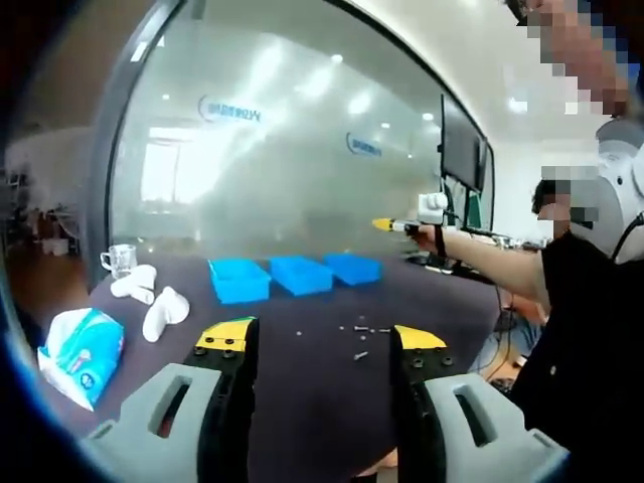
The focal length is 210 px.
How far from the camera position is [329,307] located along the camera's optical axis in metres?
0.432

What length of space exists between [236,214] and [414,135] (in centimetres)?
116.2

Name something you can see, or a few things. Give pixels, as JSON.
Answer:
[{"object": "glass cup", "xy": [119, 260]}, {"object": "frosted glass wall", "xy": [282, 151]}]

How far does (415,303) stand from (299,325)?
28.8 cm

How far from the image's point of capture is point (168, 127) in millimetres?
486

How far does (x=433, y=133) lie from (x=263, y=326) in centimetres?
164.6

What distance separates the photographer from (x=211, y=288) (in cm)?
44.5

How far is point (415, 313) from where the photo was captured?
413 mm

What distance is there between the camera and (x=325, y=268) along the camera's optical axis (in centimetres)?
56.3

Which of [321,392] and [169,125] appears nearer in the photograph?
[321,392]

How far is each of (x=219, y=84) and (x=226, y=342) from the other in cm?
82.2

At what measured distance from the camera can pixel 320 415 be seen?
160mm

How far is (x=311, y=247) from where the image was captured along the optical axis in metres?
0.881

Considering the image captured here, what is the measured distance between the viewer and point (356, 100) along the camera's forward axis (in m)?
0.900

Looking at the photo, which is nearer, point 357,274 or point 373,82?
point 357,274

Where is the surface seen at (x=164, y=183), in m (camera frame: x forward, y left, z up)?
(0.522, 0.522, 0.162)

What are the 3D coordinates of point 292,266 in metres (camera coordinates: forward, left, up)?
(0.617, 0.104, -0.093)

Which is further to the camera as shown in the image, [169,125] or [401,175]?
[401,175]
